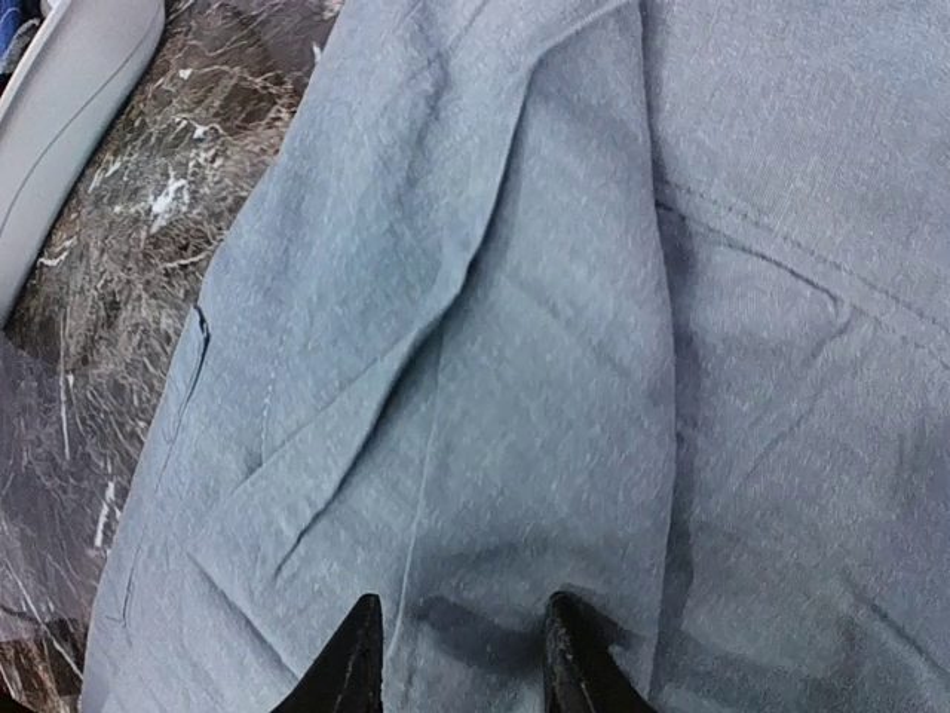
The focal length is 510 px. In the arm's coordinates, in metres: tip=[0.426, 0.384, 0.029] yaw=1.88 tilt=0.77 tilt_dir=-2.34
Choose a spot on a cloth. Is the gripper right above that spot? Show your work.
Cloth: pixel (572, 305)
Spot straight below the gripper: (478, 606)
Gap right in the picture ≈ 0.022 m
Gap up in the picture ≈ 0.062 m
Picture right, in the arm's axes = (cos(yaw), sin(yaw)) = (cos(1.88), sin(1.88)) = (-0.304, 0.953)
Picture up, in the arm's axes = (-sin(yaw), cos(yaw)) = (-0.953, -0.304)
Move = gap right · picture right + gap up · picture up = 0.022 · (-0.304, 0.953) + 0.062 · (-0.953, -0.304) = (-0.066, 0.002) m
Goal = tip + move = (0.426, 0.384) + (-0.066, 0.002) = (0.360, 0.386) m
Length of the move = √((-0.066)² + 0.002²) = 0.066 m
Lined up (within 0.02 m)? 0.066 ≥ 0.02, so no
